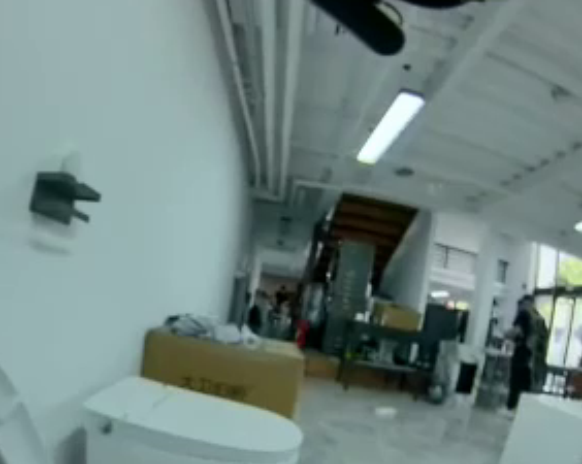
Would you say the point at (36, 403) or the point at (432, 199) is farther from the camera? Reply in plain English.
The point at (432, 199) is farther.
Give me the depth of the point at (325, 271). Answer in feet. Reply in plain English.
17.3 feet or so.
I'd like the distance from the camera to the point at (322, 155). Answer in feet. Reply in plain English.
It's roughly 13.6 feet from the lens.
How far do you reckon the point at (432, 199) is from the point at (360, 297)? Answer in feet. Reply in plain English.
roughly 6.0 feet
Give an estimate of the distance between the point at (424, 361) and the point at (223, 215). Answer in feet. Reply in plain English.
~11.5 feet
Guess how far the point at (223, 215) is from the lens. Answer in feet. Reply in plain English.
That's 10.1 feet.
